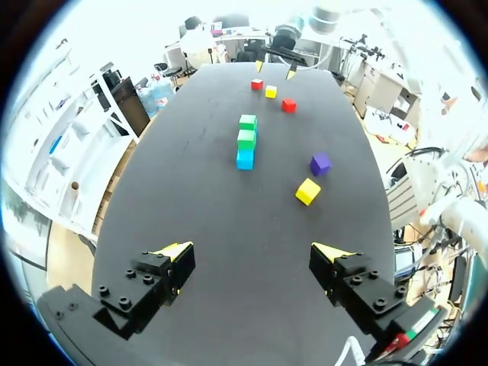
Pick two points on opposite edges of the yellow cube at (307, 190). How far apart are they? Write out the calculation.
Actual size ~ 4.0 cm
Edges: (301, 200), (314, 182)
Size in pixels = sqrt((314 - 301)**2 + (200 - 182)**2) = 22 px
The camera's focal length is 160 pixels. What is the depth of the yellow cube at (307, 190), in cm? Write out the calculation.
Distance from the camera = focal length * actual size / size in pixels = 160 * 4.0 / 22 = 29.1 cm
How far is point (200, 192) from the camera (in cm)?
30.6
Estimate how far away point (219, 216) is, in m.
0.281
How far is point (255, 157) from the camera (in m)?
0.342
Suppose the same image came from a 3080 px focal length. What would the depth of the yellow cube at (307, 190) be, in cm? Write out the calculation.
Distance from the camera = focal length * actual size / size in pixels = 3080 * 4.0 / 22 = 560.0 cm
